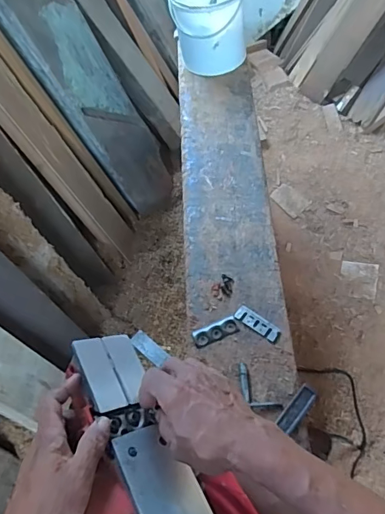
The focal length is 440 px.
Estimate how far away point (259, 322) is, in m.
0.740
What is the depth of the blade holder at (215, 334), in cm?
74.5
